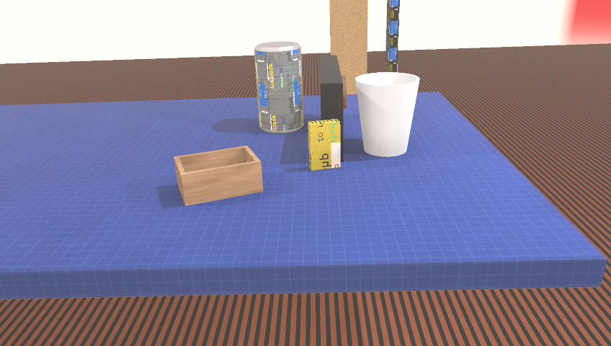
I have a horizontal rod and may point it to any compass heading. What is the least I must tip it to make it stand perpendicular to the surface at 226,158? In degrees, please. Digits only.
0
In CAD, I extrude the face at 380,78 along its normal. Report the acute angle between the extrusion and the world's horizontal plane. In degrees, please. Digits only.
8
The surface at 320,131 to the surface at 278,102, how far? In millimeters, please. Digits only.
150
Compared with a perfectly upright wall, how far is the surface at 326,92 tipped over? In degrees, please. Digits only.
0
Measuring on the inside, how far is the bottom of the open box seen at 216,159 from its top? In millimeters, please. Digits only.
30
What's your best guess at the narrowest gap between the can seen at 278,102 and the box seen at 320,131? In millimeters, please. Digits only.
137
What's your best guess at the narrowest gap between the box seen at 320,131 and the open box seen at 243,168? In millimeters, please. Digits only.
68
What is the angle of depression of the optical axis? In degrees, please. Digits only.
23
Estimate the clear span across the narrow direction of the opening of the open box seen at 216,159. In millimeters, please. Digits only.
47
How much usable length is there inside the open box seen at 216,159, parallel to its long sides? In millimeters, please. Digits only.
73
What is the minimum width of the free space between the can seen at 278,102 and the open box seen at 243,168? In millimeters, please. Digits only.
145
